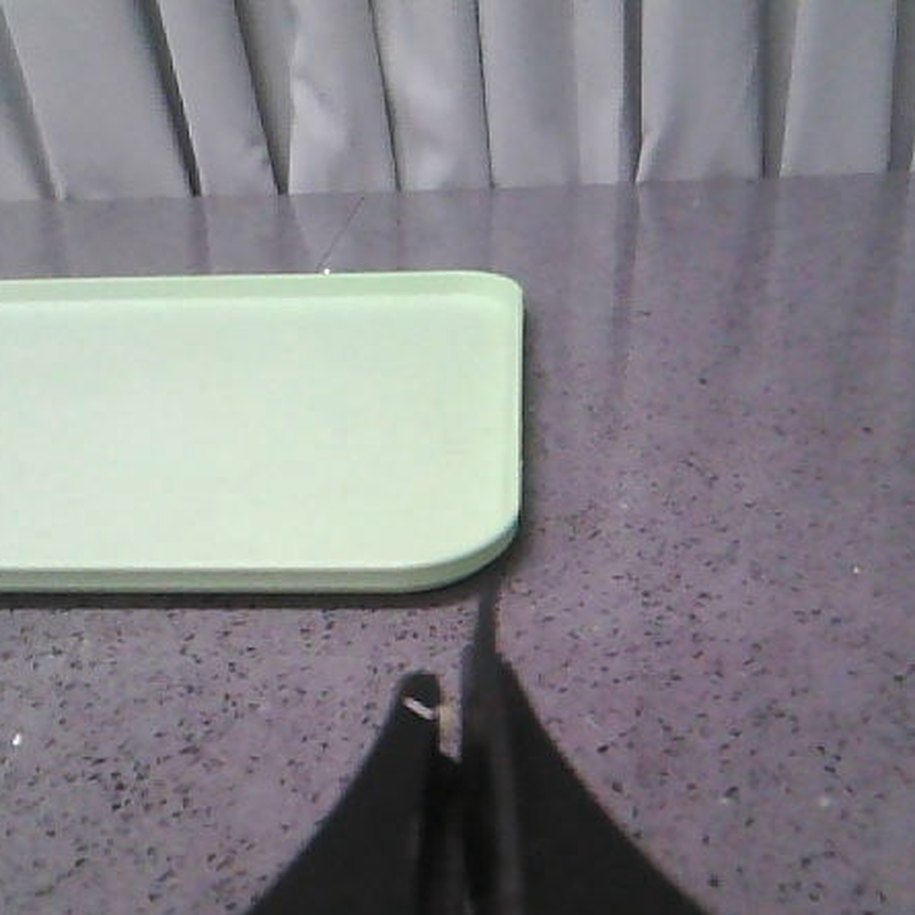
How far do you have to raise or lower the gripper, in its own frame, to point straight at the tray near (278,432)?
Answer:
0.048 m down
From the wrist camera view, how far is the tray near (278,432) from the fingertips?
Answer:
0.269 m
